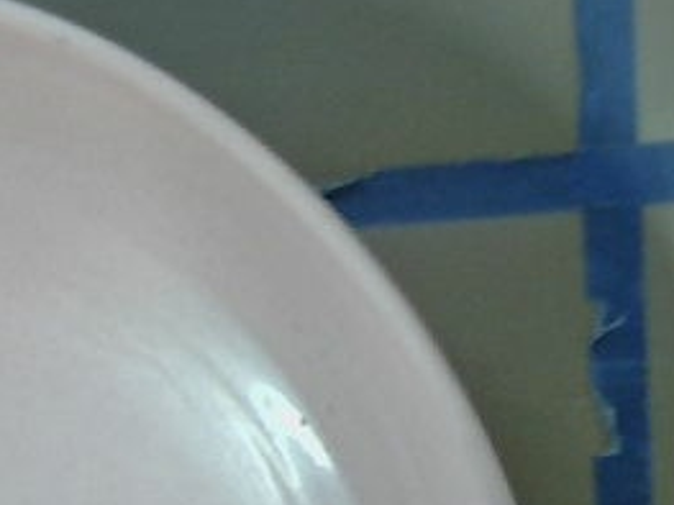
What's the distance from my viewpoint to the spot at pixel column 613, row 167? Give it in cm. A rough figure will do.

19 cm.

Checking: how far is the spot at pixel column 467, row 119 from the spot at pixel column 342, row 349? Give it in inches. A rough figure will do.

2 in.

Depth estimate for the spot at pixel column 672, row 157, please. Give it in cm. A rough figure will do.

19 cm.

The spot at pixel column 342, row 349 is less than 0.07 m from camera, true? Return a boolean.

False

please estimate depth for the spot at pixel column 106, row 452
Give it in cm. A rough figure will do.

19 cm.

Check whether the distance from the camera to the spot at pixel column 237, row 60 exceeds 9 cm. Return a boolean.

True

